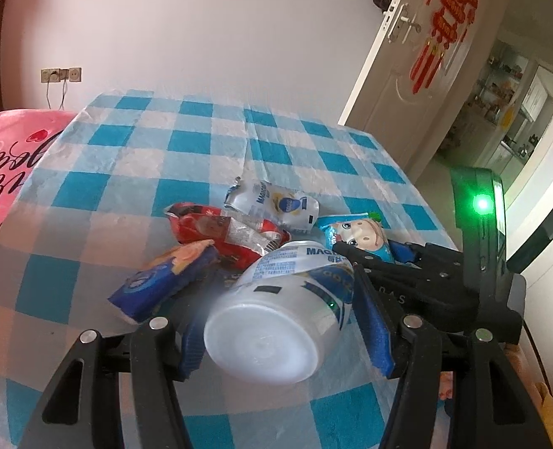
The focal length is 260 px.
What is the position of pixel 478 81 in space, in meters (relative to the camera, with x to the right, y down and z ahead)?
(2.937, -2.030, 2.410)

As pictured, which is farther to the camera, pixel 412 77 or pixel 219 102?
pixel 412 77

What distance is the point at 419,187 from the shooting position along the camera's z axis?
1943 mm

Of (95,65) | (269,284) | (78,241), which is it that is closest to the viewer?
(269,284)

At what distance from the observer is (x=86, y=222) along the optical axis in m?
0.19

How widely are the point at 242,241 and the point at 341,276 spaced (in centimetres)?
10.4

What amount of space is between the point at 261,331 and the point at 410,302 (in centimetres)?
10.6

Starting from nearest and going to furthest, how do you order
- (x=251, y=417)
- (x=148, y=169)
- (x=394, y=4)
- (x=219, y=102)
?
(x=251, y=417), (x=148, y=169), (x=219, y=102), (x=394, y=4)

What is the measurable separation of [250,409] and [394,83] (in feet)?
4.37

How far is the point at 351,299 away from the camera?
11.1cm

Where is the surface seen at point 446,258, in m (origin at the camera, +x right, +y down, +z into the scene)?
(0.153, 0.033, 0.195)

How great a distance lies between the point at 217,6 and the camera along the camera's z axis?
913 millimetres

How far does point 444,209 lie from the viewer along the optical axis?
6.200 ft

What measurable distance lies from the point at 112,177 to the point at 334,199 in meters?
0.27

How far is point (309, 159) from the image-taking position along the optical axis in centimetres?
37.0

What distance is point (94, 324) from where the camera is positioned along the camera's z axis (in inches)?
5.41

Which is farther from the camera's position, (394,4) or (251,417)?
(394,4)

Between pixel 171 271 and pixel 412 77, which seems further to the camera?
pixel 412 77

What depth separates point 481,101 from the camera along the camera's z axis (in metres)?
2.42

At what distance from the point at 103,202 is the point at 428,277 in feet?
0.93

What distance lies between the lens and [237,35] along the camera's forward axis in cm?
105.6

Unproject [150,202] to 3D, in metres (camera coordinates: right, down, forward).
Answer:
(-0.123, -0.020, 0.228)
